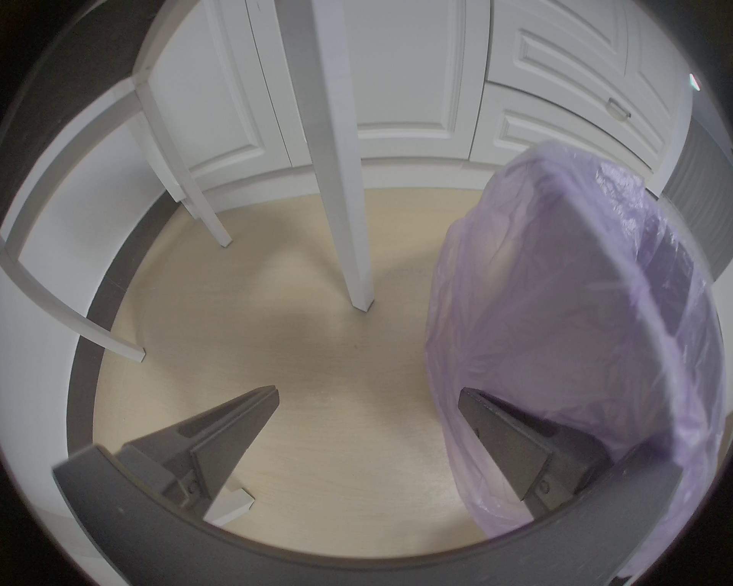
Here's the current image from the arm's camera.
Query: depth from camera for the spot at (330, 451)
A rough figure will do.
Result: 8 inches
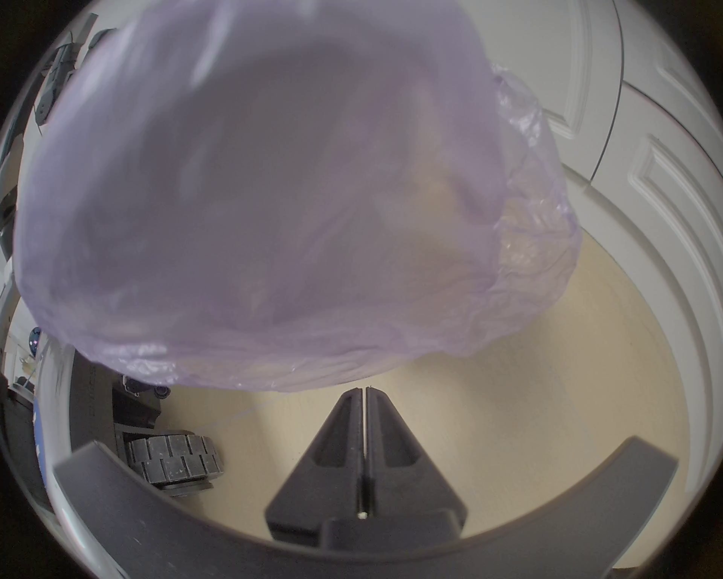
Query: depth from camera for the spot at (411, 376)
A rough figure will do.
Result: 8 inches
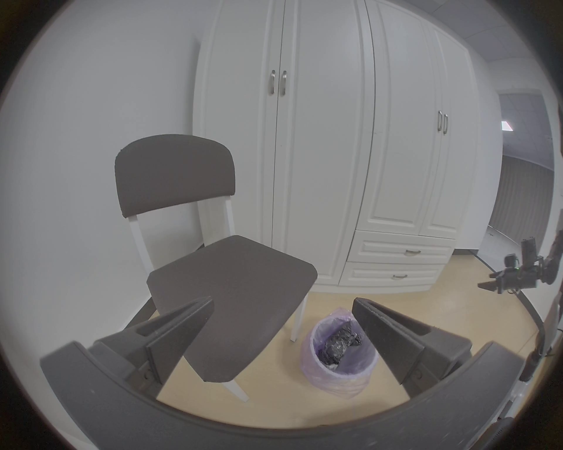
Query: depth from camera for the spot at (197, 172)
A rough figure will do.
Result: 16 inches
